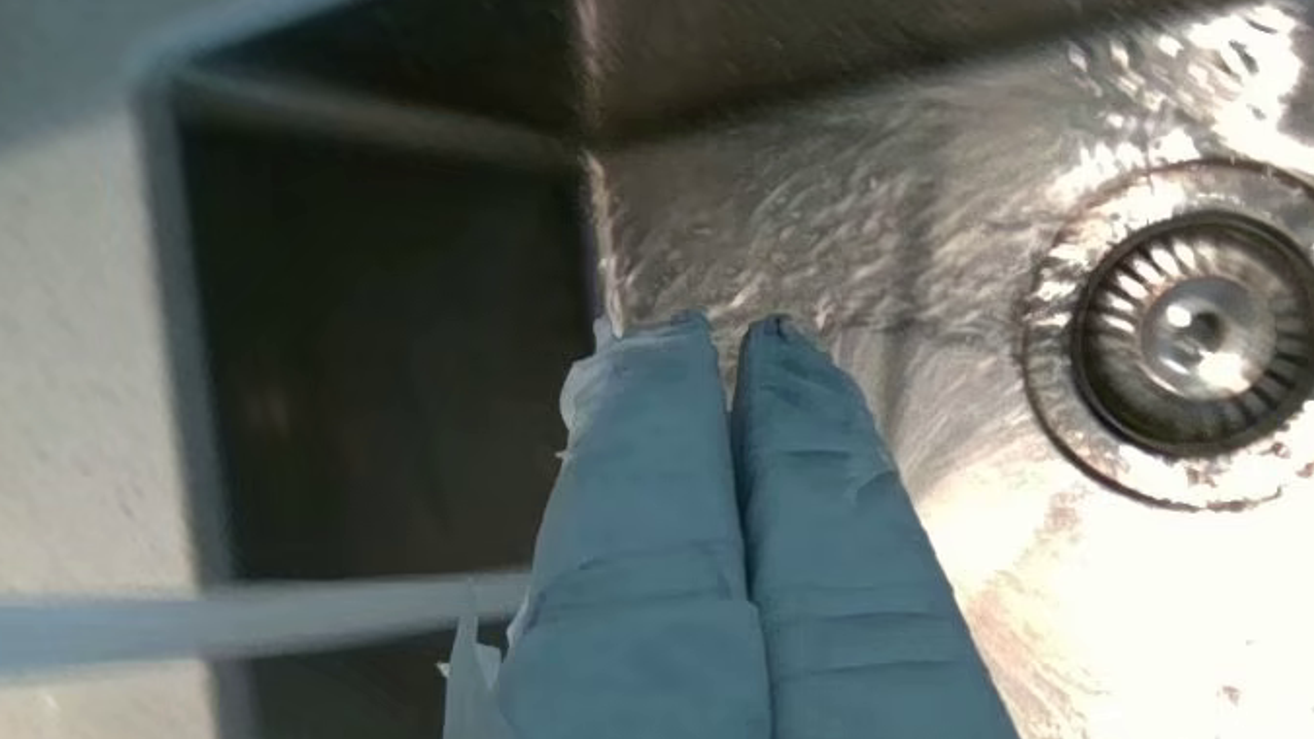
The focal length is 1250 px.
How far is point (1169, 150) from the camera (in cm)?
42.2
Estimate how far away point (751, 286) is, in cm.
50.7
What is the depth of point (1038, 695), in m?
0.48
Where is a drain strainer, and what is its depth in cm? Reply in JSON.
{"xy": [1210, 296], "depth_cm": 42.3}
